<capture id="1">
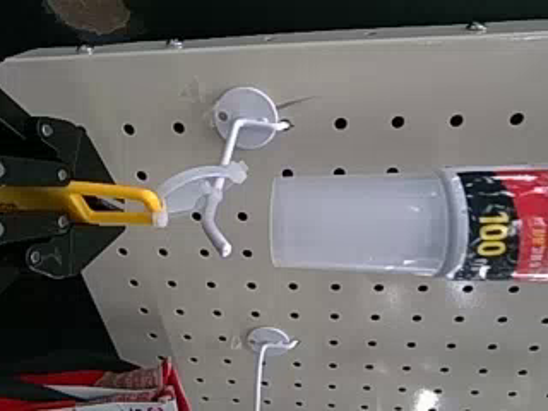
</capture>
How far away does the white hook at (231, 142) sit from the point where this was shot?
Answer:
0.168 m
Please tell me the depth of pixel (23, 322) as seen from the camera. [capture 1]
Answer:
0.347 m
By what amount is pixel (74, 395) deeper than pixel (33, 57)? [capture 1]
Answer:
0.030 m
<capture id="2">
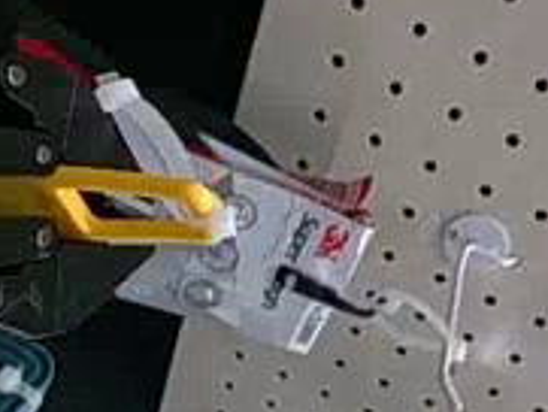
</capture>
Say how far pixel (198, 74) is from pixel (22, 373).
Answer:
0.164 m
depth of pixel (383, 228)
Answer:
0.333 m
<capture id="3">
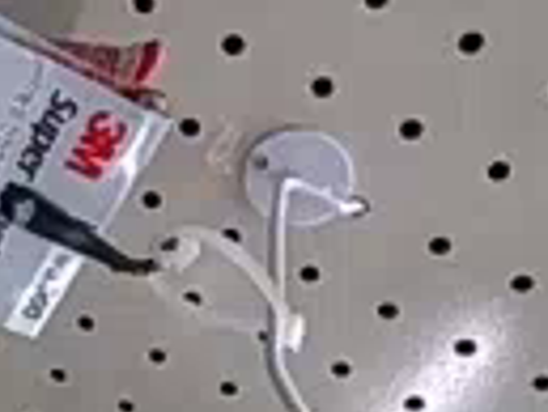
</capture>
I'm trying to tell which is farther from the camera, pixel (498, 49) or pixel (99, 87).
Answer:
pixel (498, 49)
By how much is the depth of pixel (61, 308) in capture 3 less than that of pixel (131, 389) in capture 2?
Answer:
0.215 m
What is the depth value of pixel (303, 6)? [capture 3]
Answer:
0.277 m
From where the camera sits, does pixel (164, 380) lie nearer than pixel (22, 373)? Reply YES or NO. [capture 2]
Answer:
NO
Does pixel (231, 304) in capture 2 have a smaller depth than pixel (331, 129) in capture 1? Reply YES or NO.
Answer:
NO
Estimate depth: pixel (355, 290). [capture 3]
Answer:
0.321 m
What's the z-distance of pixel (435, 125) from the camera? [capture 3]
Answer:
0.292 m
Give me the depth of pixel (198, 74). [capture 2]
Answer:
0.353 m
